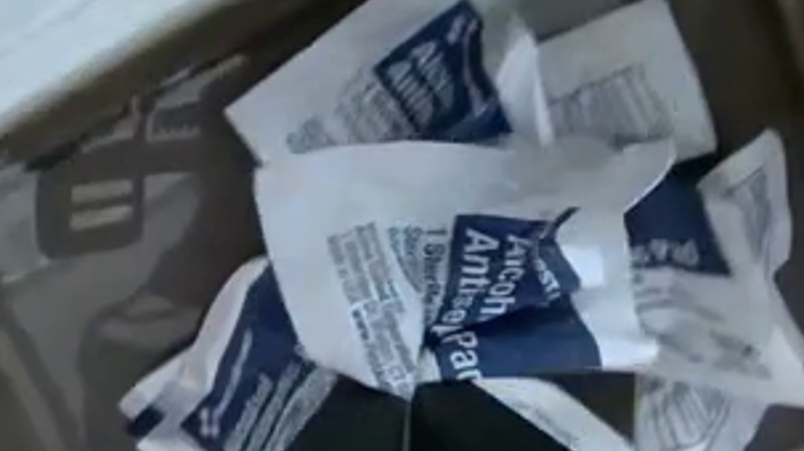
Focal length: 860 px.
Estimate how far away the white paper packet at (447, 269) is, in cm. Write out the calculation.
Actual span ≈ 5.0 cm
Edge pixels: (278, 272), (626, 267)
Apparent span = √((626 - 278)² + (272 - 267)²) = 348 px
Distance = focal length × actual span / apparent span = 860 × 5.0 / 348 = 12.4 cm
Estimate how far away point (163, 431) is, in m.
0.149
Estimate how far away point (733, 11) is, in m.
0.140
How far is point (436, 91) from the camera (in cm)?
13.0
